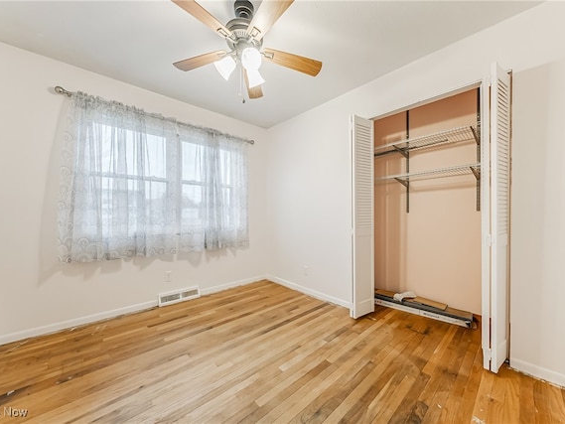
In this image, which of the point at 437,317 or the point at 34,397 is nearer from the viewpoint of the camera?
the point at 34,397

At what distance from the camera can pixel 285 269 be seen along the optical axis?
3758mm

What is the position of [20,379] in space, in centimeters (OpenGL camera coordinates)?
(-182, -117, -166)

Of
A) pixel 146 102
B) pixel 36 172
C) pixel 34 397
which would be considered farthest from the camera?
pixel 146 102

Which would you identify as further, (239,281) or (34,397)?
(239,281)

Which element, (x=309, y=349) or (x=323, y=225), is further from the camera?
(x=323, y=225)

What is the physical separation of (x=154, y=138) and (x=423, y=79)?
121 inches

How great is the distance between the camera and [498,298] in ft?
5.19

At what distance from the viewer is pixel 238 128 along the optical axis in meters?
3.75

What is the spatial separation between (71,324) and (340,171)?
3.37m

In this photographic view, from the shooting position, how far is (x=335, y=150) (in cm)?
302

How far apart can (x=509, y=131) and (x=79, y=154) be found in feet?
12.6

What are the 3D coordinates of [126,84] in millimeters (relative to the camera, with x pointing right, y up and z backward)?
(-1814, 1483, -2753)

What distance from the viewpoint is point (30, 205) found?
2.25 metres

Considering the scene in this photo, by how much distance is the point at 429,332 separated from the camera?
2187mm

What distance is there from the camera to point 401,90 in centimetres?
237

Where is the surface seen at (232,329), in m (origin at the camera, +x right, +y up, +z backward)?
(-0.50, -1.19, -2.35)

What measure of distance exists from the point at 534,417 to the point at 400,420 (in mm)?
751

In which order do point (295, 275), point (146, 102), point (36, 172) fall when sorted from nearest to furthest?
point (36, 172)
point (146, 102)
point (295, 275)

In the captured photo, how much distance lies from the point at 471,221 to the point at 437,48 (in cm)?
178

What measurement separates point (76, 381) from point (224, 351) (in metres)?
0.99

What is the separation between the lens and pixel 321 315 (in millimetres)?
2628

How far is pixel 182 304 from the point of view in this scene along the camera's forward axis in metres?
3.01
